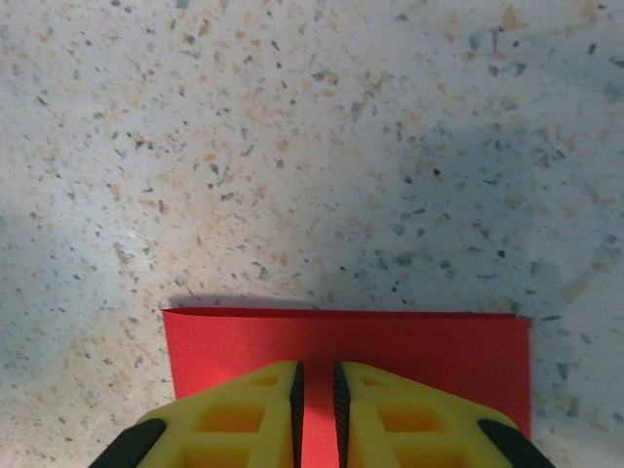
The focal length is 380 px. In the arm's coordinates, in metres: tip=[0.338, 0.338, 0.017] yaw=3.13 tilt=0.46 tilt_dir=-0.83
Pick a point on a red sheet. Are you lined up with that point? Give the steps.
Red sheet: at (471, 356)
Going straight down, the gripper lands at: (322, 374)
Gap right in the picture ≈ 0.034 m
Gap up in the picture ≈ 0.009 m
Picture right, in the arm's axes = (cos(yaw), sin(yaw)) = (cos(3.13), sin(3.13)) = (-1.000, 0.012)
Picture up, in the arm's axes = (-sin(yaw), cos(yaw)) = (-0.012, -1.000)
Move = gap right * picture right + gap up * picture up = 0.034 * (-1.000, 0.012) + 0.009 * (-0.012, -1.000) = (-0.034, -0.009) m
Target = tip + move = (0.338, 0.338) + (-0.034, -0.009) = (0.304, 0.329) m
Length of the move = sqrt((-0.034)^2 + (-0.009)^2) = 0.035 m
Lined up (within 0.02 m)? 0.035 >= 0.02, so no
